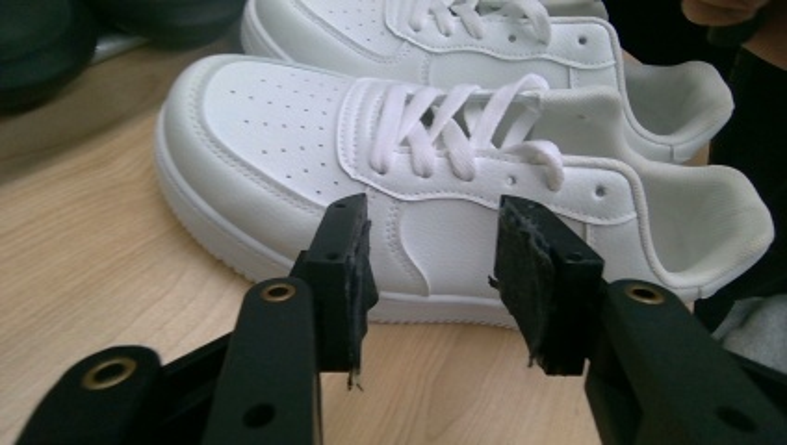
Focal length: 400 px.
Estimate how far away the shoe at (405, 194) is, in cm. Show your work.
Actual size ≈ 25.8 cm
Opposite edges: (161, 178), (768, 218)
Size in the image = √((768 − 161)² + (218 − 178)²) = 608 px
Distance = focal length × actual size / size in the image = 400 × 25.8 / 608 = 17.0 cm
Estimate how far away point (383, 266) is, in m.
0.16
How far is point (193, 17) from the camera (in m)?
0.21
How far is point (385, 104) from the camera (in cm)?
15.9
